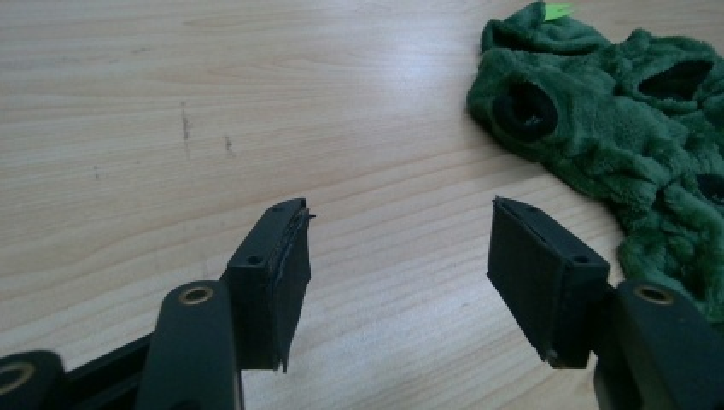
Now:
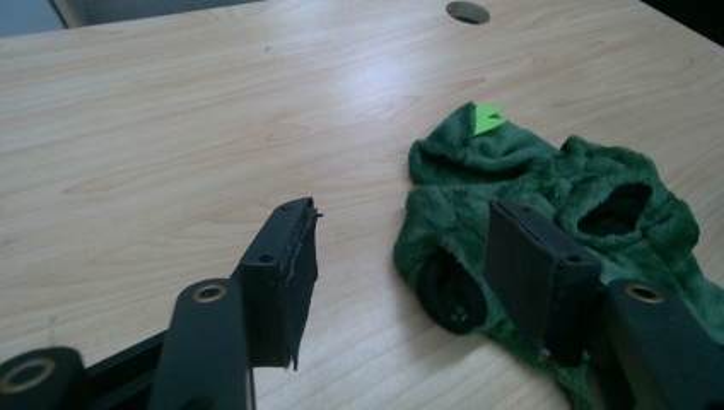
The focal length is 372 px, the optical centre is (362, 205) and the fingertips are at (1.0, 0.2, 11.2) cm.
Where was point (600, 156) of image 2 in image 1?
[662, 43]
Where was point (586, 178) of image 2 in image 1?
[647, 60]
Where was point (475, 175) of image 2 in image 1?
[543, 51]
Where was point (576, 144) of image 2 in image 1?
[641, 33]
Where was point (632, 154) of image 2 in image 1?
[694, 42]
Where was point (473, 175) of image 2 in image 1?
[541, 51]
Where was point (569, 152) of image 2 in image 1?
[634, 37]
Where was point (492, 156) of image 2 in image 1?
[559, 39]
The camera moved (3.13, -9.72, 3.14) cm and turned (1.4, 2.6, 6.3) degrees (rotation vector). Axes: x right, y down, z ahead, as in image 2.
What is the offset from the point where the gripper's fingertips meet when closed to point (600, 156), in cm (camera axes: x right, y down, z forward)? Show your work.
In image 1: (662, 43)
Lens distortion: small
With the camera's turn undone = (662, 43) rotated by (-1.4, -2.6, -6.3) degrees = (614, 29)
Disparity in y = 29 − 156 = -127 px
Pixels from centre = 29 − 205 = -176 px
Depth = (focal length × move down − pixels from centre × move ahead) ÷ disparity = (372 × (-9.72) − (-176) × 3.14) ÷ (-127) = (-3615.84 − (-552.64)) ÷ (-127) = -3063.2 ÷ (-127) = 24.1 cm
Right of the camera = (x − centre x) × depth ÷ focal length = (600 − 362) × 24.1 ÷ 372 = 15.4 cm
Down from the camera = (y − centre y) × depth ÷ focal length = (156 − 205) × 24.1 ÷ 372 = -3.2 cm
Offset = (right, down, depth) − fingertips = (15.4, -3.2, 24.1) − (1.0, 0.2, 11.2) = (14.4, -3.4, 12.9) cm
Between the fingers? no
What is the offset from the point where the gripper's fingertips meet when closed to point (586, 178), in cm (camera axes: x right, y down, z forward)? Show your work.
In image 1: (647, 60)
Lens distortion: small
With the camera's turn undone = (647, 60) rotated by (-1.4, -2.6, -6.3) degrees = (602, 47)
Disparity in y = 47 − 178 = -131 px
Pixels from centre = 47 − 205 = -158 px
Depth = (focal length × move down − pixels from centre × move ahead) ÷ disparity = (372 × (-9.72) − (-158) × 3.14) ÷ (-131) = (-3615.84 − (-496.12)) ÷ (-131) = -3119.72 ÷ (-131) = 23.8 cm
Right of the camera ≈ 14.5 cm
Down from the camera ≈ -1.7 cm
Offset = (right, down, depth) − fingertips = (14.5, -1.7, 23.8) − (1.0, 0.2, 11.2) = (13.5, -1.9, 12.6) cm
Between the fingers? no
